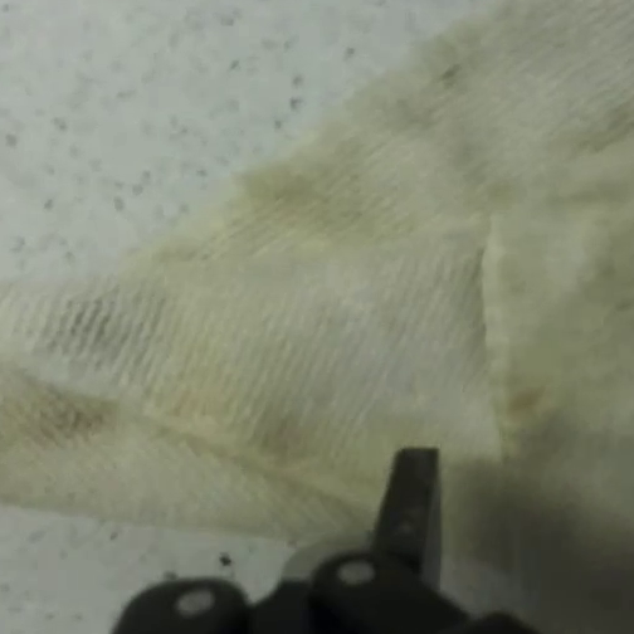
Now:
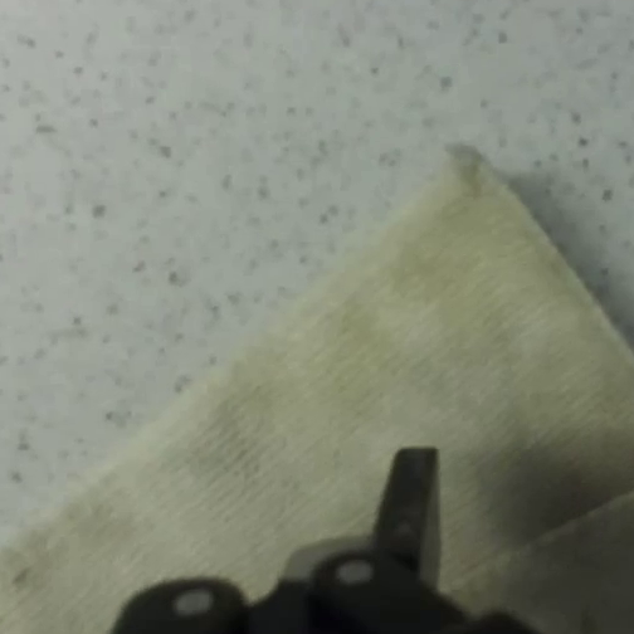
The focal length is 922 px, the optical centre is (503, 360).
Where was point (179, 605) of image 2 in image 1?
on the gripper
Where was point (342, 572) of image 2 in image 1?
on the gripper
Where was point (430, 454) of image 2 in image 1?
on the gripper
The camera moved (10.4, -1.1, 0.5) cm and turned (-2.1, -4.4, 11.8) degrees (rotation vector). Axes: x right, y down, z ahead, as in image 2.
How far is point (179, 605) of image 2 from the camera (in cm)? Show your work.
In image 1: it moves with the camera, so can't triangulate
Depth by eye ~ 10.6 cm
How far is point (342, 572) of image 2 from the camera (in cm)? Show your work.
In image 1: it moves with the camera, so can't triangulate
Depth by eye ~ 11.5 cm
